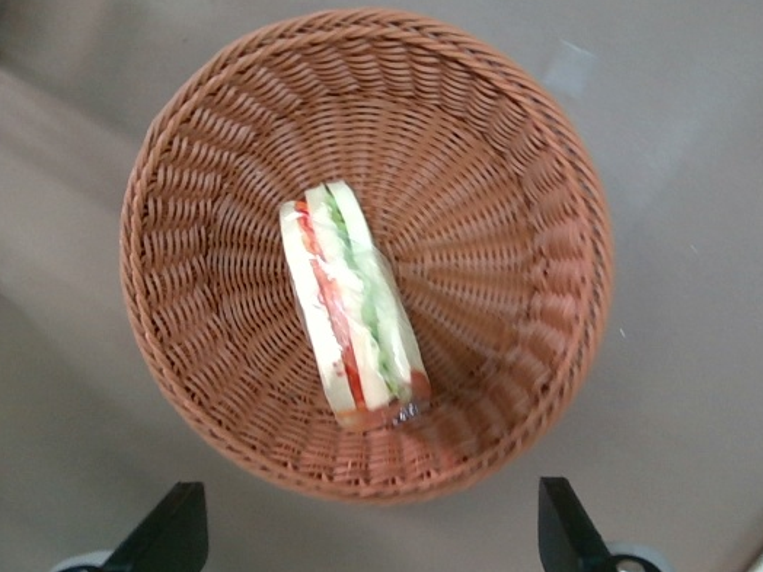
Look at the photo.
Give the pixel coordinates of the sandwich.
(354, 304)

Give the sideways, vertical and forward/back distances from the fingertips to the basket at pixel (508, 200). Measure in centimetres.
It's 8 centimeters to the right, 7 centimeters up and 22 centimeters forward.

